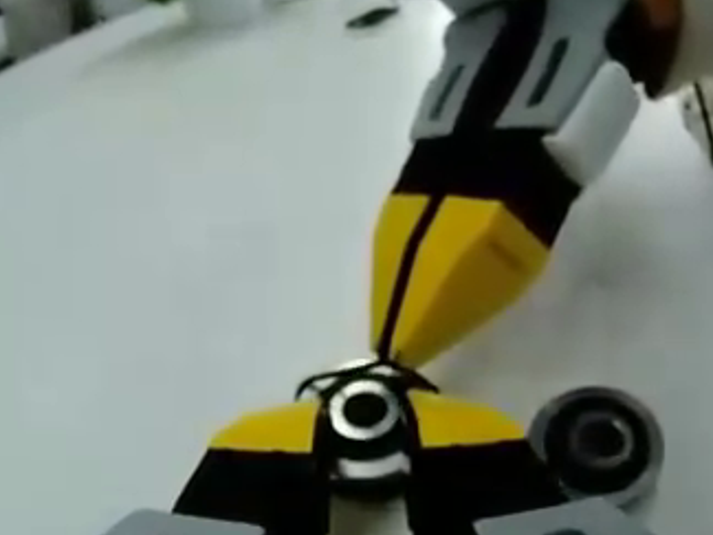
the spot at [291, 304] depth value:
19.2 cm.
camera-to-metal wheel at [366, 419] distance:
12.9 cm.
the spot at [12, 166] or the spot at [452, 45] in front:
The spot at [452, 45].
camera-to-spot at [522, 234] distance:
11.1 cm.
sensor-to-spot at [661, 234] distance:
19.8 cm.
